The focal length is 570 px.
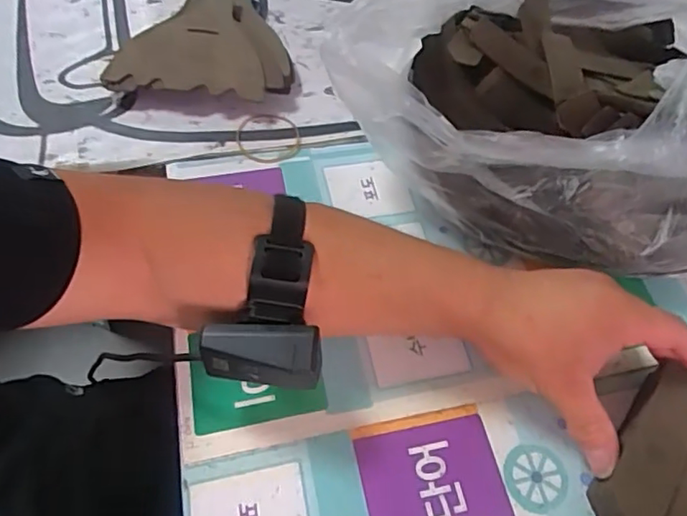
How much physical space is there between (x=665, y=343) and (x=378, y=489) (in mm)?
198

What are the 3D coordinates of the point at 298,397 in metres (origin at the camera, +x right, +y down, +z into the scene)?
(-0.029, 0.093, 0.385)

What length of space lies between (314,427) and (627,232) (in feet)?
0.839

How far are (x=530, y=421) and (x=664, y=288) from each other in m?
0.159

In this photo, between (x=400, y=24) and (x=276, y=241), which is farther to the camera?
(x=400, y=24)

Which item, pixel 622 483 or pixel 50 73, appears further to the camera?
pixel 50 73

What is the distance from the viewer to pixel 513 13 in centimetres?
51.2

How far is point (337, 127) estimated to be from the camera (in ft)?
1.710

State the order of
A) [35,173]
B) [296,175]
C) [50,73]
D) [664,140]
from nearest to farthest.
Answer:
[35,173], [664,140], [296,175], [50,73]

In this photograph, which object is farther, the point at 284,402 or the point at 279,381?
the point at 284,402

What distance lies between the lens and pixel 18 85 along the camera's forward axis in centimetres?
55.1

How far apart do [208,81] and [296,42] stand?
0.406 feet

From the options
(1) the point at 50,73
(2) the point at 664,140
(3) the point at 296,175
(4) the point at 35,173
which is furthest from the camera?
(1) the point at 50,73

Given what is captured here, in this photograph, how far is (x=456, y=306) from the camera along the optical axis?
346 millimetres

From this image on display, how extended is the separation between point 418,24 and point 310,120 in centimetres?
14.5

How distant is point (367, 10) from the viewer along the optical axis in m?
0.410

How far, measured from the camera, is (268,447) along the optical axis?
36.7cm

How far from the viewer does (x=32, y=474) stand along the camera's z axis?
0.514 metres

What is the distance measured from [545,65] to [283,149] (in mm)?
238

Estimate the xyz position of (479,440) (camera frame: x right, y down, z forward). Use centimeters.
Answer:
(9.0, 12.0, 37.5)

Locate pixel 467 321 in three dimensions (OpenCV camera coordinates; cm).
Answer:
(7.6, 3.8, 34.7)

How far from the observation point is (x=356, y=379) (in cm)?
39.2

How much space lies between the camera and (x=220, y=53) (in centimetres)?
53.8
